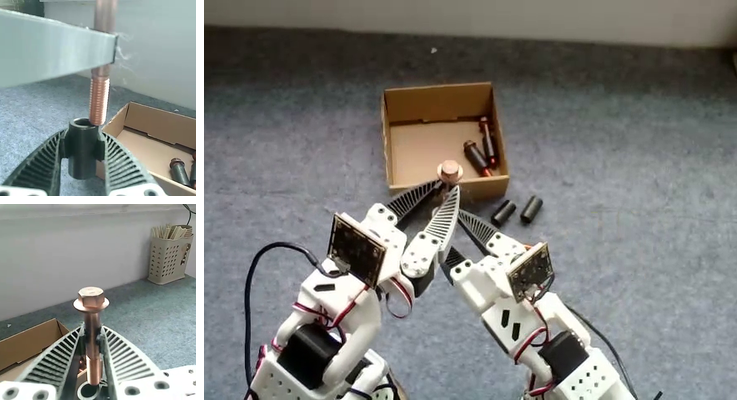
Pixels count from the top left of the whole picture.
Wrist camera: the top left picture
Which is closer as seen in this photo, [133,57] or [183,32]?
[183,32]

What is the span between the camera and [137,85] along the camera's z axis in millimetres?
535

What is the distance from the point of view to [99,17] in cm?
8.5

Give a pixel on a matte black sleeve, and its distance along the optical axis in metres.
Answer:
(81,155), 0.107 metres

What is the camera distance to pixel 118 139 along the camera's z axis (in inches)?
13.54

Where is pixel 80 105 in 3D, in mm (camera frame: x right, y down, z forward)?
(-46, 18, 470)

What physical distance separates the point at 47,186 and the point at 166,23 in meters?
0.45

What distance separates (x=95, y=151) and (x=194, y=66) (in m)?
0.40

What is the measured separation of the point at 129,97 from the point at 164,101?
92 millimetres

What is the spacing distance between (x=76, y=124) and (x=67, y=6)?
1.980 ft

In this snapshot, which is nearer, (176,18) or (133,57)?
(176,18)

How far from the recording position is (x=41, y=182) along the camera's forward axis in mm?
77

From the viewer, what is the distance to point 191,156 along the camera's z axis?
30.8 centimetres

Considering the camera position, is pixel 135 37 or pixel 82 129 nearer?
pixel 82 129

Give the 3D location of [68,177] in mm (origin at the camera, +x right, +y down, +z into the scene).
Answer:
(-42, 116, 268)

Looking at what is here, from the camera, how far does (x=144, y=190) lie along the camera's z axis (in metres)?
0.07

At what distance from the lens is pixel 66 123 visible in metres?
0.40

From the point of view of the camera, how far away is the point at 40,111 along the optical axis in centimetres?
44.0
